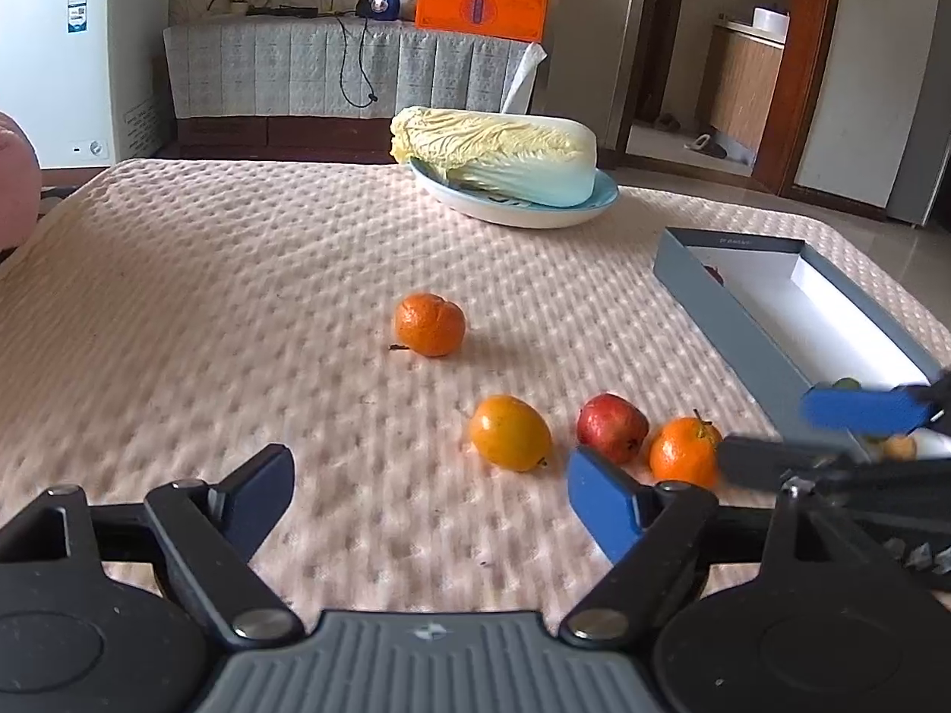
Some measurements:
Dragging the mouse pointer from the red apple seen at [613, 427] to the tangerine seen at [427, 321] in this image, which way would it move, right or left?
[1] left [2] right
[1] left
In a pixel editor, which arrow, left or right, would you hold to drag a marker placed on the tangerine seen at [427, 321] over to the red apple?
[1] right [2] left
[1] right
